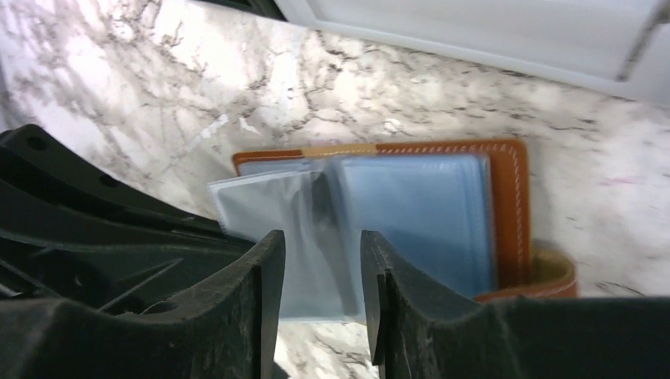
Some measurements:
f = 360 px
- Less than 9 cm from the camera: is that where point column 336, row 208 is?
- No.
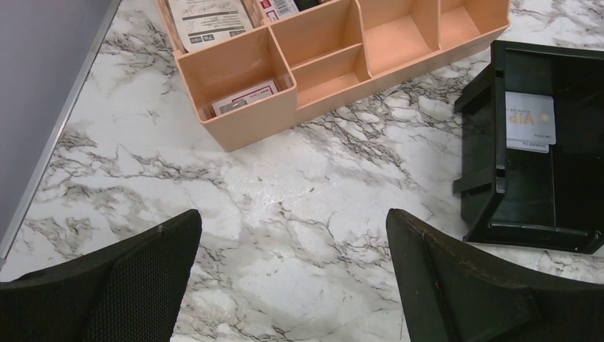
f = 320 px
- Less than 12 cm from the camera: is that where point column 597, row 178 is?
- No.
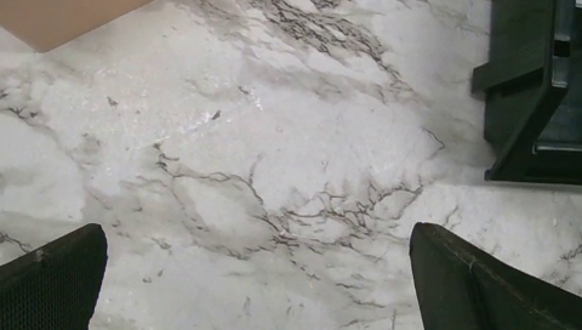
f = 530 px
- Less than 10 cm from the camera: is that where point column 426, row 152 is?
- No.
